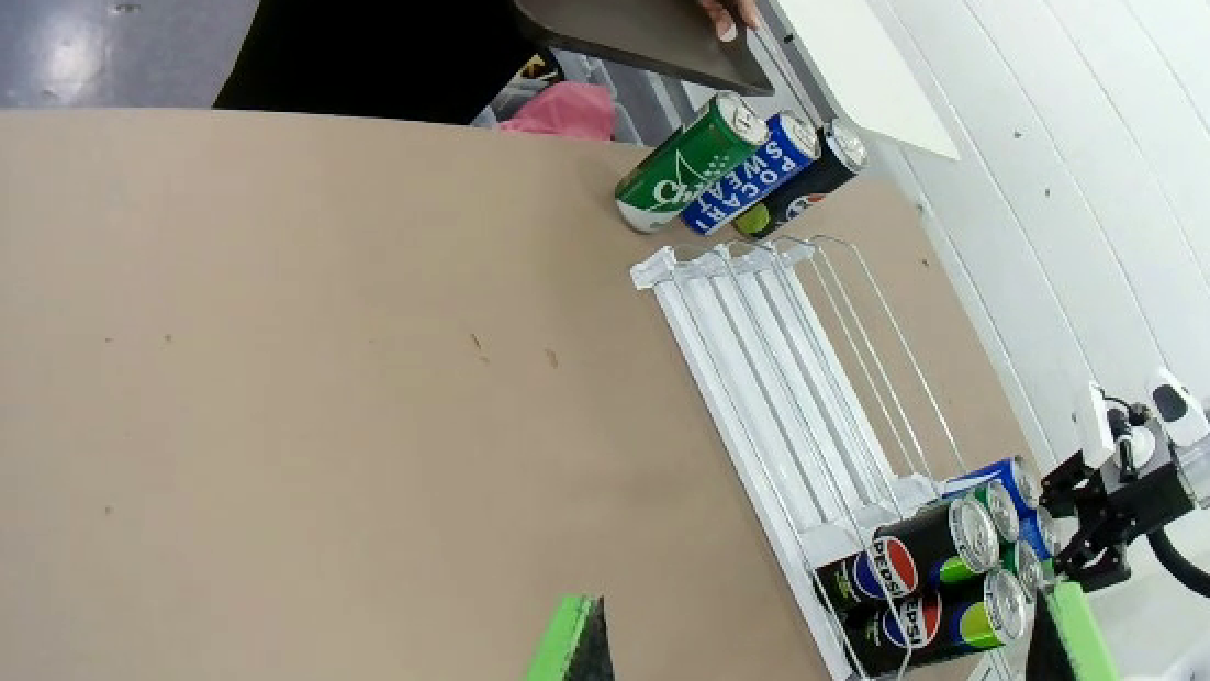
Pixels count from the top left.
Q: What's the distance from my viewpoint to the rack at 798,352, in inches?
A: Seen from the camera, the rack at 798,352 lies at a depth of 29 in.
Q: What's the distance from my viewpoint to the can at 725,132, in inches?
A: Seen from the camera, the can at 725,132 lies at a depth of 22 in.
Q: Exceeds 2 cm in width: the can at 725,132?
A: yes
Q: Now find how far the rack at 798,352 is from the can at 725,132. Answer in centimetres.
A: A straight line from the can at 725,132 to the rack at 798,352 would be 24 cm long.
